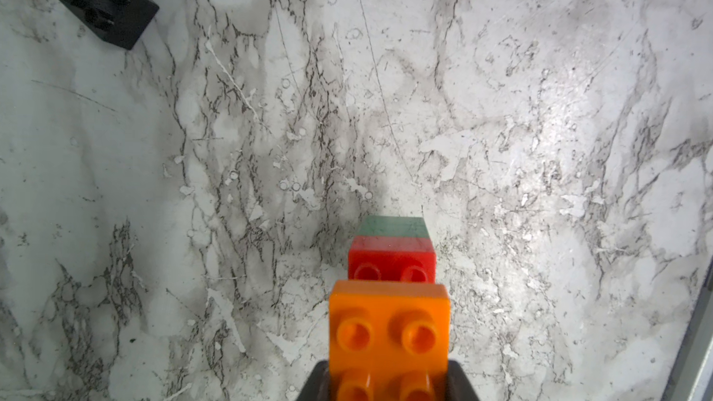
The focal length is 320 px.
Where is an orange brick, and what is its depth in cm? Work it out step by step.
Pixel: (388, 319)
Endpoints: (331, 378), (444, 379)
Apparent size = √((444 − 331)² + (379 − 378)²) = 113 px
True size ≈ 2.8 cm
Distance from the camera = focal length × true size / apparent size = 320 × 2.8 / 113 = 7.9 cm
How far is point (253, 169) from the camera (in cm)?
18.9
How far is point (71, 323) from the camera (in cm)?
20.1
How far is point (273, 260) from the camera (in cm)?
19.8
